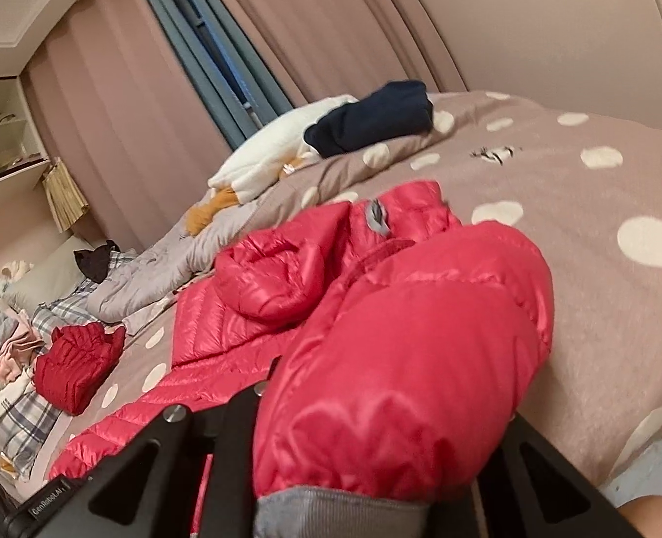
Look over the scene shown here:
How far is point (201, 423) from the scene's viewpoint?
2.83 inches

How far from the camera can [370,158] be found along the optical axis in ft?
2.135

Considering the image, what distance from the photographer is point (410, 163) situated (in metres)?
0.611

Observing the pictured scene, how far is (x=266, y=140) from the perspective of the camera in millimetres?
836

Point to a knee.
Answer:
(657, 524)

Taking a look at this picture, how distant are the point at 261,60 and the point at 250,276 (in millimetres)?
1326

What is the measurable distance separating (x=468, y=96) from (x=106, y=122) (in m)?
1.780

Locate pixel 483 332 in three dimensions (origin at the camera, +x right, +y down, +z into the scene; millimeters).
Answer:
(36, 16, 65)

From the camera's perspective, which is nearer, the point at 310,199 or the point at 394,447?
the point at 394,447

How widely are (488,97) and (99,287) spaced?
1.477 meters

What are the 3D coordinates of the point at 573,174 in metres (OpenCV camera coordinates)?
(0.304, -0.116, 0.273)

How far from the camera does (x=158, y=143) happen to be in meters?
1.324

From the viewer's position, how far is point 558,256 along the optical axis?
0.707 ft

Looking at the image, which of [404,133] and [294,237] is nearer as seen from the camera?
[294,237]

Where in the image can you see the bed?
(608, 318)

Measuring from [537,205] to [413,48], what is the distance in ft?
4.533

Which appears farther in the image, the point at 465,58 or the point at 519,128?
the point at 465,58

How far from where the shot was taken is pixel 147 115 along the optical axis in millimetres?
1236

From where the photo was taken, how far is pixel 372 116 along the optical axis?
64.6 centimetres
